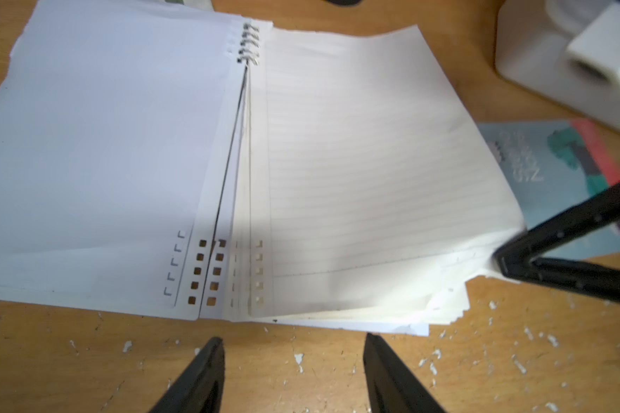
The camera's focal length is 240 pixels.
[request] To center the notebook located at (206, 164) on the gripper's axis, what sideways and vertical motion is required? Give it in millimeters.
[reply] Left 69mm, up 32mm
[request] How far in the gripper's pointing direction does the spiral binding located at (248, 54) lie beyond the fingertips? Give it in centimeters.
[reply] 21.7cm
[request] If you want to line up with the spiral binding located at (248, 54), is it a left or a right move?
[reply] Left
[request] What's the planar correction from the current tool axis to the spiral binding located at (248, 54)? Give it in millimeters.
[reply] Left 41mm, up 113mm
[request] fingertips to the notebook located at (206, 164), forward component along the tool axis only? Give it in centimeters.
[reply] 13.1cm
